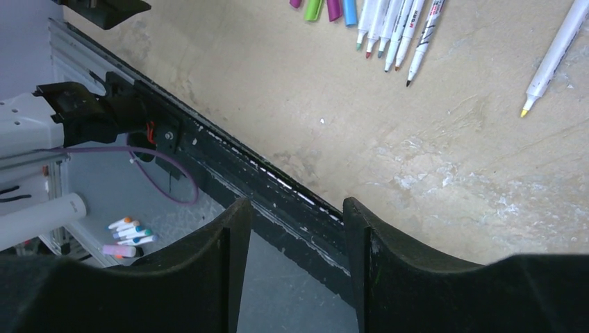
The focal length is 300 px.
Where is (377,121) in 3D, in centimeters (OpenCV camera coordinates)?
(8.9, -5.7, 34.4)

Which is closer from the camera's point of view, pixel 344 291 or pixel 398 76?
pixel 398 76

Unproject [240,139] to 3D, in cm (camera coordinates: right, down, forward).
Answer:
(-9.0, -4.8, 45.7)

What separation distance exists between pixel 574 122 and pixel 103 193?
0.854 m

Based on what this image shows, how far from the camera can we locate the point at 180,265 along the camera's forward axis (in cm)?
6.7

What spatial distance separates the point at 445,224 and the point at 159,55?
0.491m

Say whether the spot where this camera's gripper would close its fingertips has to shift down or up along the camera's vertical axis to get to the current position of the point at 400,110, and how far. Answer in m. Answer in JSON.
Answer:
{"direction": "up", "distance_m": 0.082}

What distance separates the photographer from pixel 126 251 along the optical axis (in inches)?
27.47

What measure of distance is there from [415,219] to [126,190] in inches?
23.56

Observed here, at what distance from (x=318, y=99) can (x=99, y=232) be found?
0.741 m

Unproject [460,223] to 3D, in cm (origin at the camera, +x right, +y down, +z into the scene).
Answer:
(18.0, 6.0, 33.3)

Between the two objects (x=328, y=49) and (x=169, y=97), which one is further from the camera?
(x=169, y=97)

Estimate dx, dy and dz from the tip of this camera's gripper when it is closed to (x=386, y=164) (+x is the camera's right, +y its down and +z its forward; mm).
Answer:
(104, -24, 206)

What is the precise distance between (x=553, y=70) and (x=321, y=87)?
0.221 m

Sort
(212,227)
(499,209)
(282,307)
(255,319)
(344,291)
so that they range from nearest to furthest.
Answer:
(212,227)
(499,209)
(344,291)
(282,307)
(255,319)

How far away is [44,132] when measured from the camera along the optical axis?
383 mm

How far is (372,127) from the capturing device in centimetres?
35.0

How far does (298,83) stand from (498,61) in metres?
0.213

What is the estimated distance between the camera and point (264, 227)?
0.477m

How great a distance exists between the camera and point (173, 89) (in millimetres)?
495

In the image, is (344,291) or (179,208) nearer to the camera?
(344,291)

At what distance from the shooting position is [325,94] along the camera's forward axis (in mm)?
365

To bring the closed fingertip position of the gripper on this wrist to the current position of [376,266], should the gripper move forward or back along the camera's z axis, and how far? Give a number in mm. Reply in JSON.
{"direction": "back", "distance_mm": 64}

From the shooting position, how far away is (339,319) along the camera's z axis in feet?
1.511

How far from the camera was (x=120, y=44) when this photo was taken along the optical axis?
527 millimetres

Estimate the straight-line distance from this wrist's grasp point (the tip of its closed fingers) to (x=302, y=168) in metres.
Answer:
0.267

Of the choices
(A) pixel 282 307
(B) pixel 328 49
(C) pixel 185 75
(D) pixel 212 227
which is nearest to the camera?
(D) pixel 212 227
